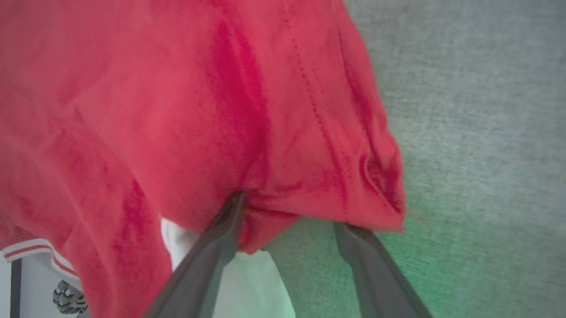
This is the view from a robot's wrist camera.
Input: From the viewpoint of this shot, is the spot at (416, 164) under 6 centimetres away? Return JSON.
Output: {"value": false}
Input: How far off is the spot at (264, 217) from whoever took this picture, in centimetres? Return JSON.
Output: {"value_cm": 9.5}
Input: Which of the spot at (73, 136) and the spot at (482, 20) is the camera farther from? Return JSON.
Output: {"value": "spot at (73, 136)"}
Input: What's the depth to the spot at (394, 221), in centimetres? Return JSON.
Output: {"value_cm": 8.1}
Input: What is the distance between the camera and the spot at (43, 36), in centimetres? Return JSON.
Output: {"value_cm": 12.3}
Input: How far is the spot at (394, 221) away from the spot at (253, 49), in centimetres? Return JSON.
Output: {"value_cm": 8.6}
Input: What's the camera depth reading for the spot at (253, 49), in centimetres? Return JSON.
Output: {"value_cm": 8.8}
